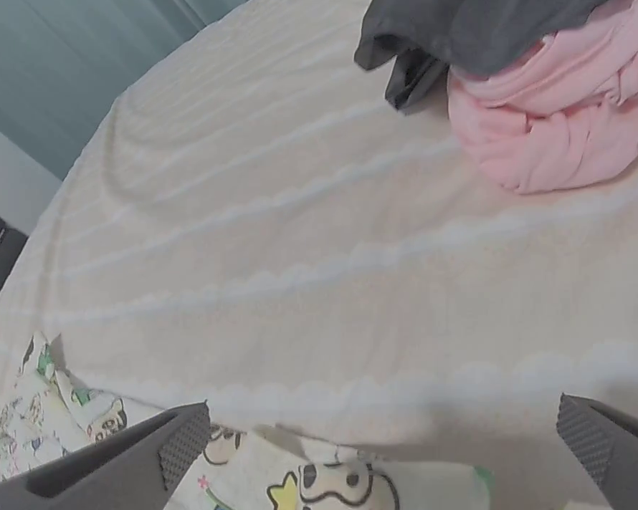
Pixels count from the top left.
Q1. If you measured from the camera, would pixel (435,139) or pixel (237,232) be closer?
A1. Pixel (435,139).

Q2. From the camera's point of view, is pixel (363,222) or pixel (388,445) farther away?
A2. Pixel (363,222).

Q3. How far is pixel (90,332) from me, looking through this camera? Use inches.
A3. 14.7 inches.

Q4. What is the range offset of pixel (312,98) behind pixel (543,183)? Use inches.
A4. 8.0 inches.

